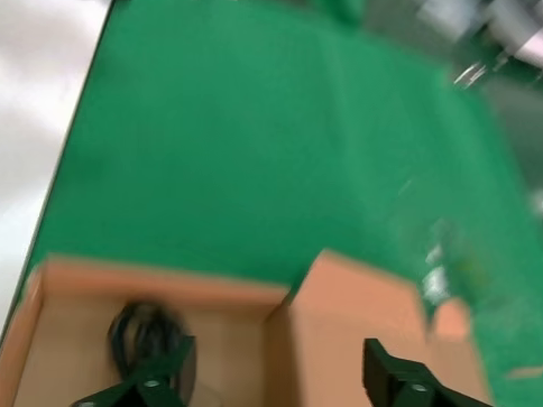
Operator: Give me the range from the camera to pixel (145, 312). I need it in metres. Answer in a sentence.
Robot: Pixel (145, 312) lies at roughly 0.323 metres from the camera.
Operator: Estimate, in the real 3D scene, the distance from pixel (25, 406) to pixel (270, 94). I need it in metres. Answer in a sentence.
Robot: The distance separating pixel (25, 406) and pixel (270, 94) is roughly 0.392 metres.
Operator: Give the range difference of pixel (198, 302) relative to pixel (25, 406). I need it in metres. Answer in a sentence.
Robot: Measured from the camera, pixel (198, 302) sits behind pixel (25, 406) by 0.063 metres.
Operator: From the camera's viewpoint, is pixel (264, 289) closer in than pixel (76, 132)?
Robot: Yep
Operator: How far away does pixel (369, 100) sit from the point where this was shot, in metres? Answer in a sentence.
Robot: The estimated depth of pixel (369, 100) from the camera is 0.599 metres.
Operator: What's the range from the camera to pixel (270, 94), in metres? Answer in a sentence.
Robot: The distance between the camera and pixel (270, 94) comes out to 0.525 metres.
